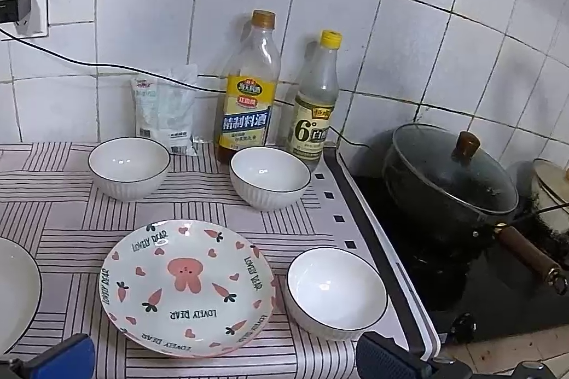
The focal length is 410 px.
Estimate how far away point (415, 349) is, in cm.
46.2
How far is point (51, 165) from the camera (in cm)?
63.5
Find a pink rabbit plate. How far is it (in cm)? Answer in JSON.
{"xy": [186, 289], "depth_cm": 48.1}
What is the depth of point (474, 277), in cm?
68.4
